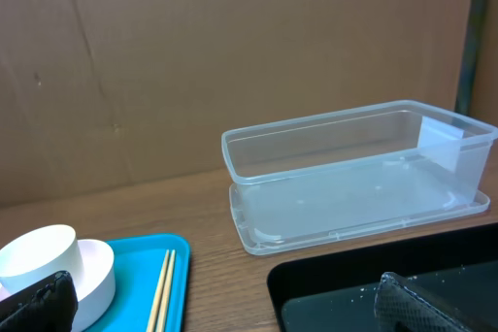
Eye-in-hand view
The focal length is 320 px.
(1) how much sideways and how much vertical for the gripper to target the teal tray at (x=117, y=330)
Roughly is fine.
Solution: 108 mm left; 203 mm down
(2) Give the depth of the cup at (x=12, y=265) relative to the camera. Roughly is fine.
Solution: about 303 mm
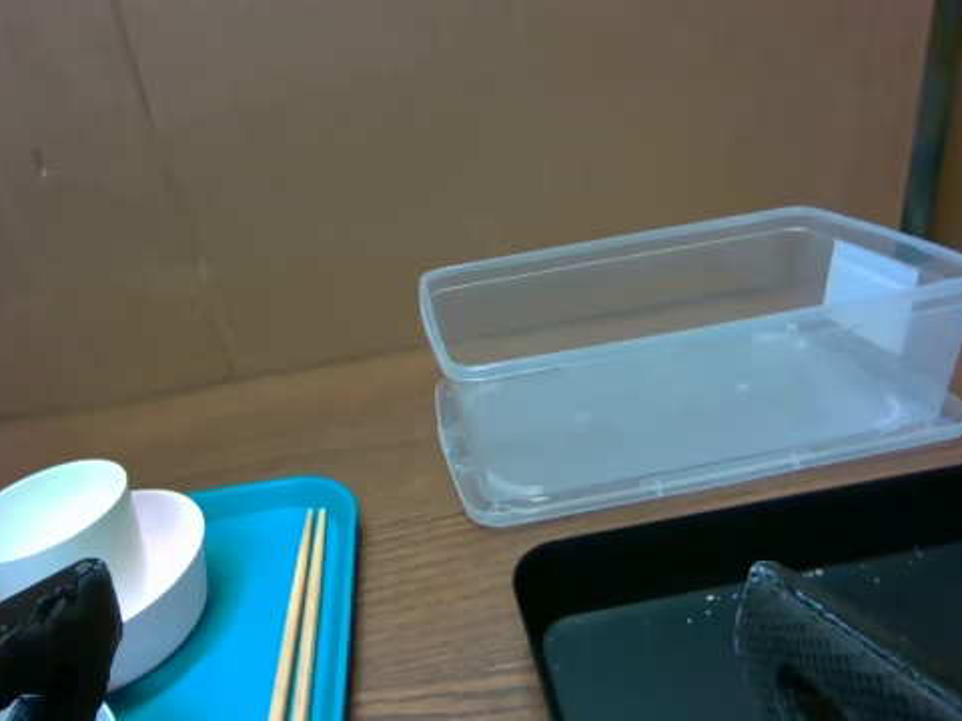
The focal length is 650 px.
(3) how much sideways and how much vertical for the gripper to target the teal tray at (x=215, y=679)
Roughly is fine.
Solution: 103 mm left; 203 mm down
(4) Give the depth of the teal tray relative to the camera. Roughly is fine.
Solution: about 316 mm
